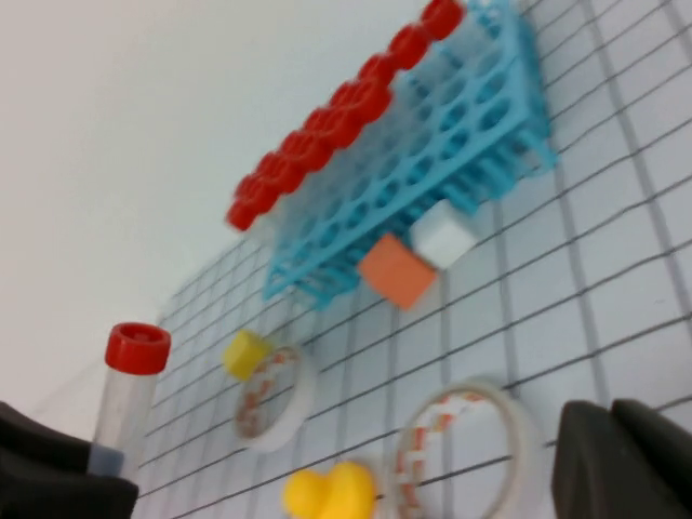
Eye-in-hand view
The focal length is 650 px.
Q: Find the distance between the spot at pixel (522, 130) and the spot at pixel (511, 368). In cm, please.
A: 14.1 cm.
Q: Please tell me the depth of the spot at pixel (522, 130) as seen from the camera. In cm, please.
A: 38.2 cm.
Q: Less than 30 cm from the camera: is that where the spot at pixel (479, 260) is?
A: Nope.
